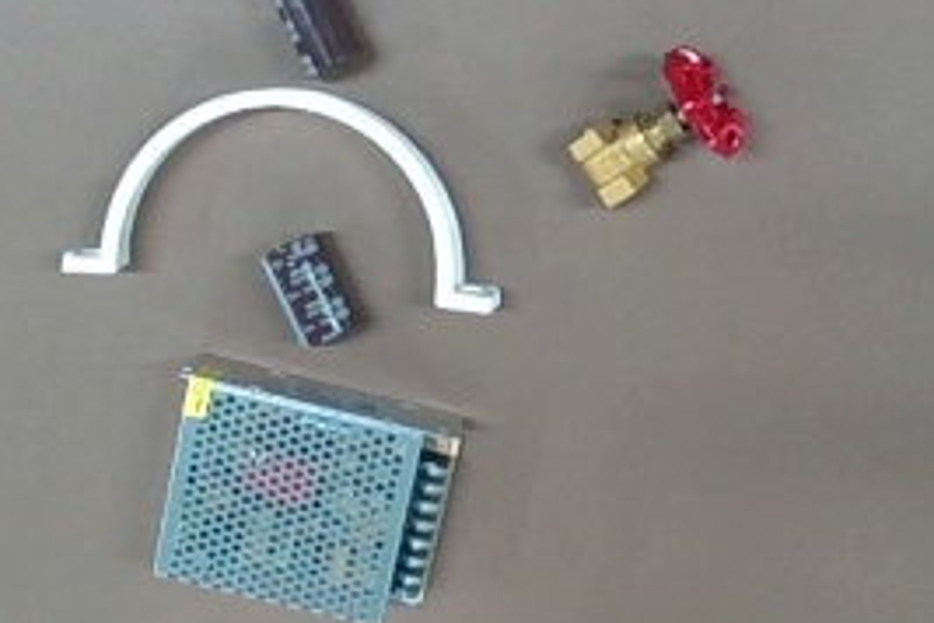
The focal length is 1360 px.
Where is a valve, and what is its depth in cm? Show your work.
Location: (617, 152)
Edge pixels: (580, 168), (725, 90)
Span in pixels = sqrt((725 - 580)^2 + (168 - 90)^2) = 165 px
Actual span: about 7.2 cm
Distance from the camera = focal length * actual span / span in pixels = 1360 * 7.2 / 165 = 59.3 cm
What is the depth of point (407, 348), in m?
0.642
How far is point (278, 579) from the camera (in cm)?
63.1
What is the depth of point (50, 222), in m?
0.637
